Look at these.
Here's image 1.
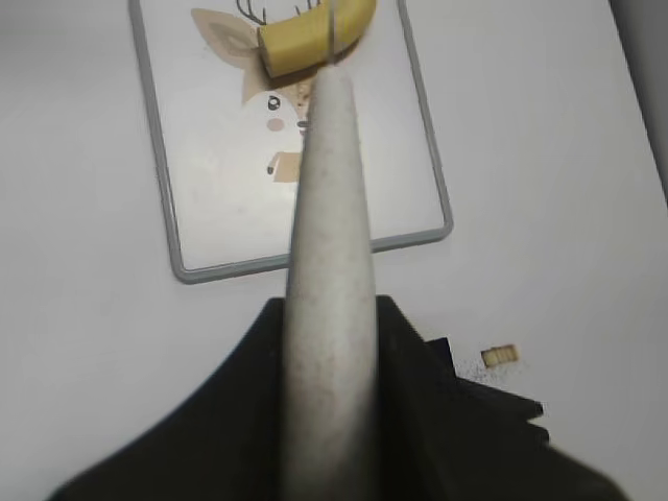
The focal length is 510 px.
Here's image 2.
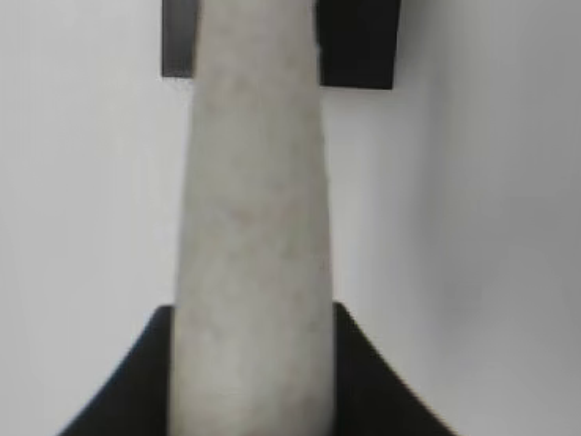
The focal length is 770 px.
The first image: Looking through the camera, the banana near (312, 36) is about 0.389 metres away.
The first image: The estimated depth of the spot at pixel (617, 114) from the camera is 0.480 metres.
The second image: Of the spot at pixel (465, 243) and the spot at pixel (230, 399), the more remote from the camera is the spot at pixel (465, 243).
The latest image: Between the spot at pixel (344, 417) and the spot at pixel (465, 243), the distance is 0.202 metres.
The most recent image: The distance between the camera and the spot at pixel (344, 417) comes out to 0.087 metres.
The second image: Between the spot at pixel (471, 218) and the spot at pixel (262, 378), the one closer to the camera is the spot at pixel (262, 378).
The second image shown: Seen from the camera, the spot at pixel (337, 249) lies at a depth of 0.281 metres.
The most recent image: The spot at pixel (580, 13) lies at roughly 0.256 metres from the camera.
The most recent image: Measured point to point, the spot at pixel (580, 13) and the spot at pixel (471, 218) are 0.076 metres apart.
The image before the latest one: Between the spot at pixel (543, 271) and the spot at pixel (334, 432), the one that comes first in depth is the spot at pixel (334, 432).
